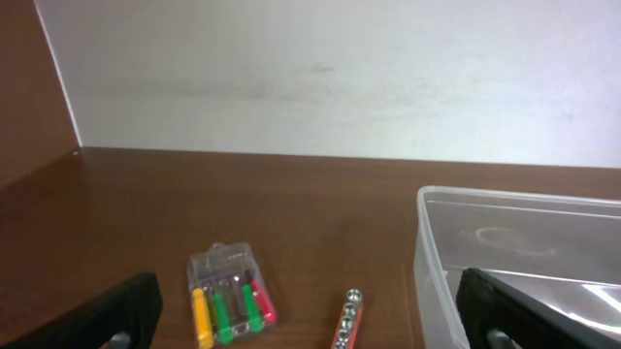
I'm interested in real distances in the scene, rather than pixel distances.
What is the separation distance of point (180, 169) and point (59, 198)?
0.616 feet

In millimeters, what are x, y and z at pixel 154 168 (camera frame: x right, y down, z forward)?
(-294, -14, 589)

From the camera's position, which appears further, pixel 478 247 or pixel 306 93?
pixel 306 93

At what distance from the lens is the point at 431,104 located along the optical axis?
1.900 feet

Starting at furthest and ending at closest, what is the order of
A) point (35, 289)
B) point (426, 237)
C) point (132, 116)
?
point (132, 116)
point (35, 289)
point (426, 237)

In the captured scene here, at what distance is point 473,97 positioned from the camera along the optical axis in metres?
0.567

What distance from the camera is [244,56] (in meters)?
0.569

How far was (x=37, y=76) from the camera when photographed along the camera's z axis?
1.874 ft

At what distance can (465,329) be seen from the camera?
0.092 meters

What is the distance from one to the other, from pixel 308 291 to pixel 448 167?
15.95 inches

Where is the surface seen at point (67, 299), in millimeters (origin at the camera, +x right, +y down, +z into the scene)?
(-251, 127, 321)

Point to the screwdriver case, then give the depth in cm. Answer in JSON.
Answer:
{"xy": [229, 293], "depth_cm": 32.3}

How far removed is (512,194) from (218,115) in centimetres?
51.6

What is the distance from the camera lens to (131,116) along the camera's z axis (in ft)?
2.113

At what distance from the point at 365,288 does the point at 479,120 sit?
422mm

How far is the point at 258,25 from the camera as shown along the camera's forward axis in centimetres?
54.2

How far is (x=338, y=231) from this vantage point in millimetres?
426

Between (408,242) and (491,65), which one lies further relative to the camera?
(491,65)
